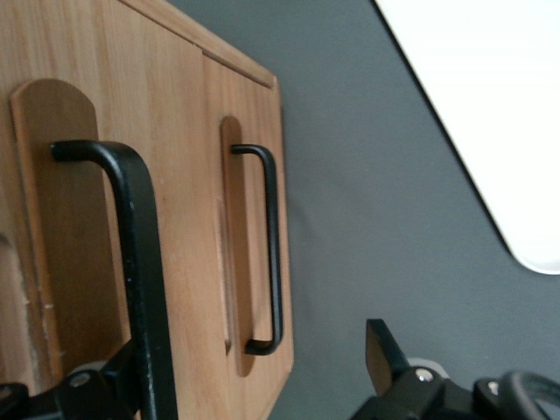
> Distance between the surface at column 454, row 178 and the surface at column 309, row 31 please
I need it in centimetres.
21.1 cm
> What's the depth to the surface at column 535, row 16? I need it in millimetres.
288 mm
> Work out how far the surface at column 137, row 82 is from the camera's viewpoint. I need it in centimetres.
16.5 cm
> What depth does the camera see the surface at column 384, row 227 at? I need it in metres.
0.358 m
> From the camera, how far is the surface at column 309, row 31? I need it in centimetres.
35.0 cm
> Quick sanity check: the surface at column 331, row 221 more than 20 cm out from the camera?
Yes
